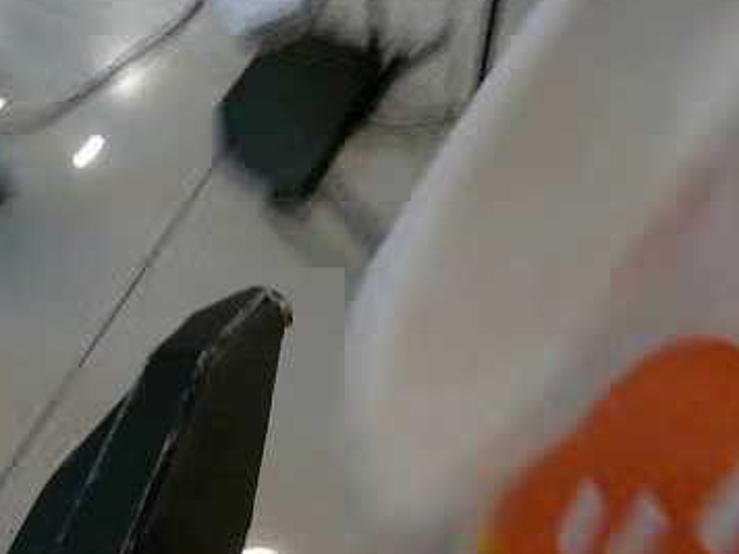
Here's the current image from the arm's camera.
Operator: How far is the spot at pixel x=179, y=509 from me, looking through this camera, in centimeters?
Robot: Looks like 7.8 centimeters.
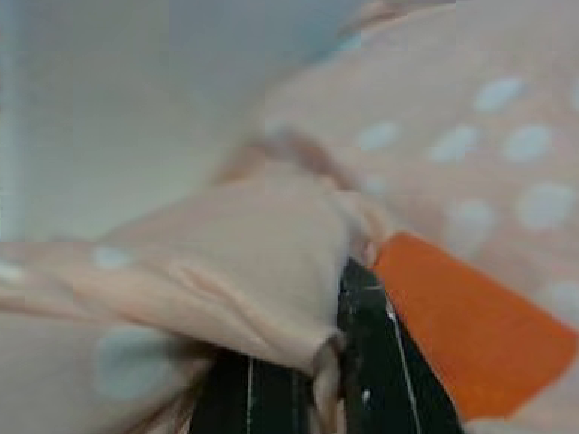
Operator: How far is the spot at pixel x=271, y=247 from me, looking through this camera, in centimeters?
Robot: Looks like 9.4 centimeters.
